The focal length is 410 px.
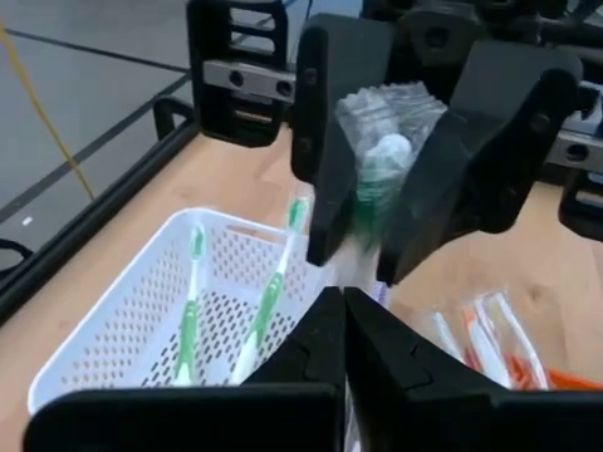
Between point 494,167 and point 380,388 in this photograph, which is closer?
point 380,388

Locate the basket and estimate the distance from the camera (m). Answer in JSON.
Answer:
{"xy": [137, 339], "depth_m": 0.324}

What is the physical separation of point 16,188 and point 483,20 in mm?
2044

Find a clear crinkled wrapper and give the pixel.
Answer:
(387, 151)

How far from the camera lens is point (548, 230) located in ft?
1.609

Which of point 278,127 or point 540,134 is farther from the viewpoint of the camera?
point 278,127

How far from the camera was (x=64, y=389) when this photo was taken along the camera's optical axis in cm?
25.2

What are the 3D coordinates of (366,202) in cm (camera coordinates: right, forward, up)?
(1.7, 10.7, 0.6)

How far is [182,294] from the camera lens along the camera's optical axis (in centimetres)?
36.7

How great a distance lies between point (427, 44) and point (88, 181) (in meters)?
1.943

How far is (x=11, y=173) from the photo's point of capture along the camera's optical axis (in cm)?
179.4

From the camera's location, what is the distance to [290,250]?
0.336 metres

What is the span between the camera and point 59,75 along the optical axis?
8.310ft

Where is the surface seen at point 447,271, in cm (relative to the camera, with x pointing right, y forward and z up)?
(15.6, 43.1, -4.9)

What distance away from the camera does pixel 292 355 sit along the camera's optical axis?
0.222 feet

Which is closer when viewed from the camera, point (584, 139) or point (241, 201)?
point (584, 139)

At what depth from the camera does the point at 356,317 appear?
0.086 meters

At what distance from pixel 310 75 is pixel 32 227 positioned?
1.771 m

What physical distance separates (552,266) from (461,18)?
40.9 cm
